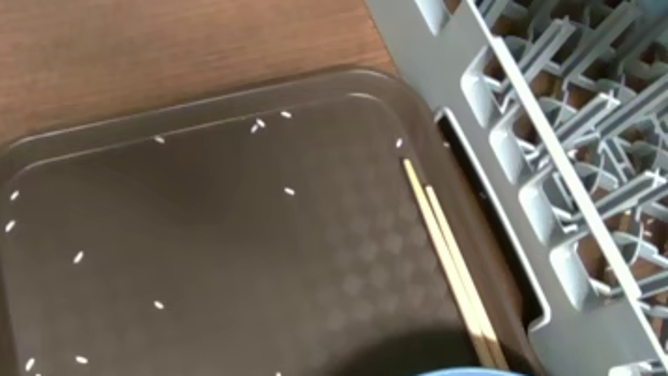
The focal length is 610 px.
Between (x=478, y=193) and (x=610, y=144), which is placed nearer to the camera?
(x=478, y=193)

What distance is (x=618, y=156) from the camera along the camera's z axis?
439 millimetres

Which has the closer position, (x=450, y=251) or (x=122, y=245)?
(x=122, y=245)

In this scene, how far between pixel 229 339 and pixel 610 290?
0.212 meters

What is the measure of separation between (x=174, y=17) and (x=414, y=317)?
265mm

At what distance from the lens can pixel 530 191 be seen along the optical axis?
1.163 ft

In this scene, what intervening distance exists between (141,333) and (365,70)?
0.233 metres

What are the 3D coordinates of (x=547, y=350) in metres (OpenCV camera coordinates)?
(0.129, 0.099, 0.371)

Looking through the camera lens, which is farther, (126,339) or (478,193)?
(478,193)

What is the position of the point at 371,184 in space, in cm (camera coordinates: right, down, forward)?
(2.4, -0.2, 40.7)

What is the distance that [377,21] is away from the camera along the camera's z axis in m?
0.455

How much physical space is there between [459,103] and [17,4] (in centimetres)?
30.7

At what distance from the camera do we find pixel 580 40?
0.471m

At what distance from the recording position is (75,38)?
0.411 metres

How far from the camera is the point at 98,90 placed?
0.400 m

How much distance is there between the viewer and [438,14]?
394mm

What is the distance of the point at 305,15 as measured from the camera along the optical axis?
0.453m

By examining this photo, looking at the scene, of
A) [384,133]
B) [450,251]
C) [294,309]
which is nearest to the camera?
[294,309]

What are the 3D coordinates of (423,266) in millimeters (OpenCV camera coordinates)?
(57, 51, 392)

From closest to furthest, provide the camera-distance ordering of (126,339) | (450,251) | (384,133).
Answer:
(126,339) < (450,251) < (384,133)

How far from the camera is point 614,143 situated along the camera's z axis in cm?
43.9

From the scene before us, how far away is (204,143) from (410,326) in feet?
0.578
